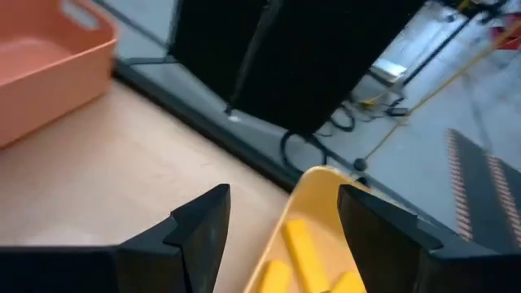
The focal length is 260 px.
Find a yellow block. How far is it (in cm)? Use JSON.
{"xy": [299, 243], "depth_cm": 27.8}
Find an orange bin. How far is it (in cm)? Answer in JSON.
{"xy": [57, 45], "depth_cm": 31.4}
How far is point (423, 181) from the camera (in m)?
1.946
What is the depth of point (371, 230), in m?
0.080
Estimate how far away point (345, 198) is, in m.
0.098
